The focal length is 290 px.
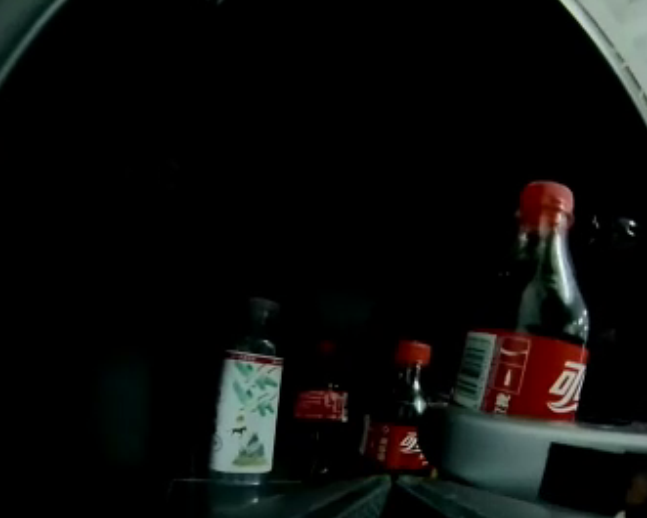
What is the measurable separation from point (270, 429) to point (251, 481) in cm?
5.2

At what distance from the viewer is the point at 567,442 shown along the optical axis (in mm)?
53

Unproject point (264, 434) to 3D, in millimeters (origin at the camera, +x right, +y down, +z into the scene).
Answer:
(-58, 154, 235)

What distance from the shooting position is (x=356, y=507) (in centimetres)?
7.3

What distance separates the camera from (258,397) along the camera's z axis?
24.3 cm

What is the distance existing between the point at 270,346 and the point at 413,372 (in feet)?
0.457

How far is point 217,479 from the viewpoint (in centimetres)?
21.1

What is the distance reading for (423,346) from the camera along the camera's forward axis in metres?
0.203

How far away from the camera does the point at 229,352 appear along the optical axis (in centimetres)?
25.5

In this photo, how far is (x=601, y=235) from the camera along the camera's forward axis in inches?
6.60

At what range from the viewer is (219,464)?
0.707 ft

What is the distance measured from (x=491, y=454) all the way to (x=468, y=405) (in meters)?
0.031

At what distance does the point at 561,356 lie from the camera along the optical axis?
3.31 inches

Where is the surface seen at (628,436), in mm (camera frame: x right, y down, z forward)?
(83, 44, 44)

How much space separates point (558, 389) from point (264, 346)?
24.0cm

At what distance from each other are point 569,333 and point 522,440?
5.5cm

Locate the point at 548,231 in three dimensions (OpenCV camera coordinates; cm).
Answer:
(10.7, -1.9, 12.1)

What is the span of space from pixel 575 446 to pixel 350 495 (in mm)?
73
